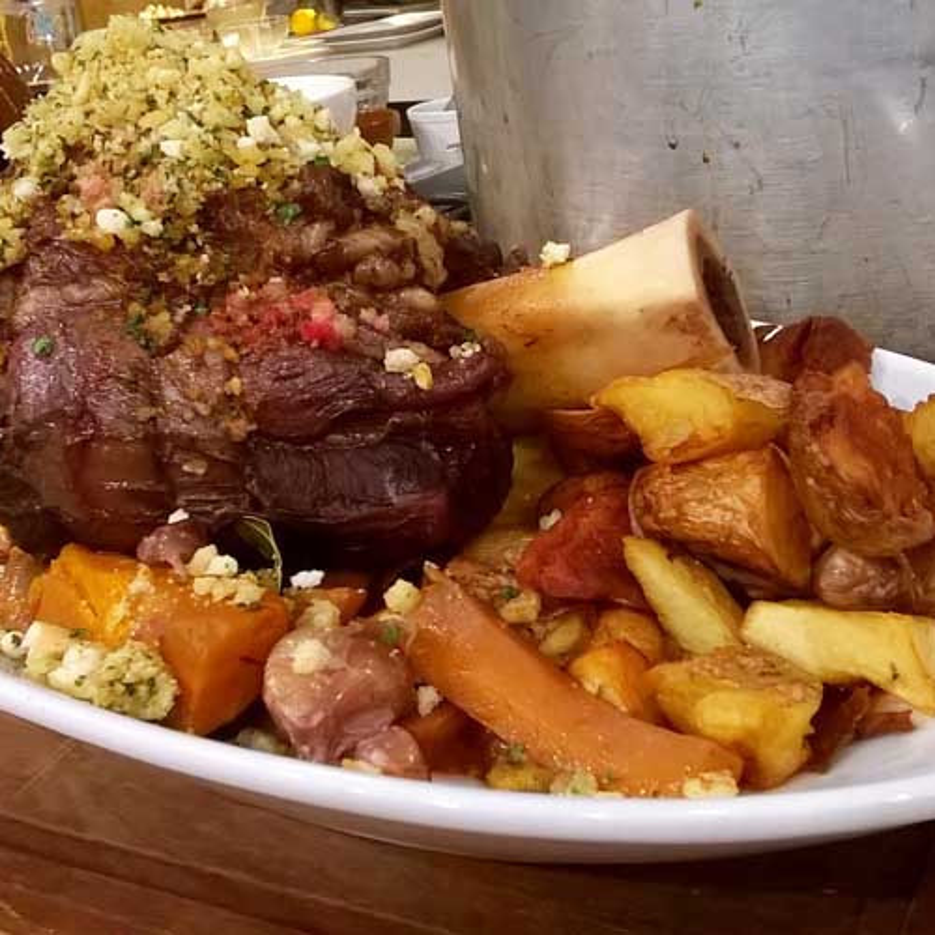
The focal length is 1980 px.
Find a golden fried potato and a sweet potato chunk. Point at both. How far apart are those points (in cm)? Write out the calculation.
Golden fried potato: pixel (698, 412), depth: about 51.3 cm
Sweet potato chunk: pixel (546, 700), depth: about 48.3 cm
Offset in the image plane: about 8.2 cm
Depth offset = 51.3 - 48.3 = 3.0 cm
Total distance = sqrt(offset in the image plane^2 + depth offset^2) = sqrt(8.2^2 + 3.0^2) = 8.7 cm
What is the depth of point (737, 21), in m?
0.602
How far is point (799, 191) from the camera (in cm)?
62.5
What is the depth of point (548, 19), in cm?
63.1
